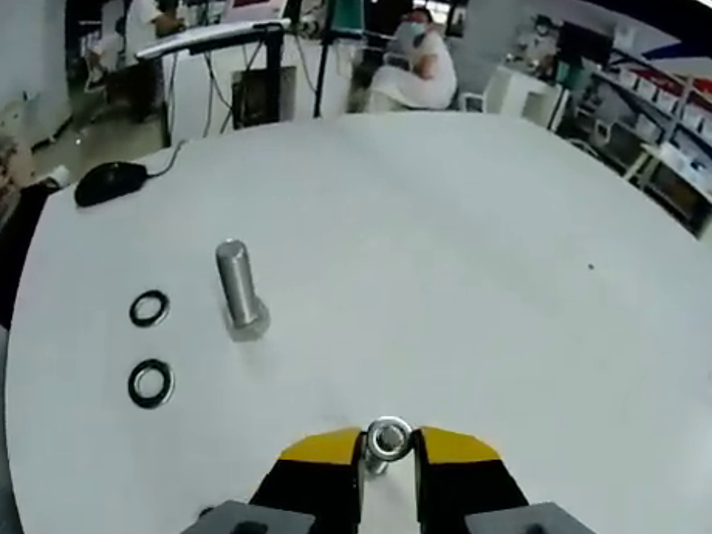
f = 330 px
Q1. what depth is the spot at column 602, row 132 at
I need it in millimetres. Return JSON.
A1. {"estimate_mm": 3220}

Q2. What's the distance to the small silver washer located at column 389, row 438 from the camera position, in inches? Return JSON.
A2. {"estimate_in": 4.5}

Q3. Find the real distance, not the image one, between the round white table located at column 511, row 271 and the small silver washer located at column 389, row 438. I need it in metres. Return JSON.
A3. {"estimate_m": 0.229}

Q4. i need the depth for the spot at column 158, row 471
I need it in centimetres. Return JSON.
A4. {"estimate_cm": 13.3}

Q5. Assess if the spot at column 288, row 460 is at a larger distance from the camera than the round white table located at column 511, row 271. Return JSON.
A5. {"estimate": false}

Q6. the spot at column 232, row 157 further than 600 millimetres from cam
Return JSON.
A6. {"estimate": false}

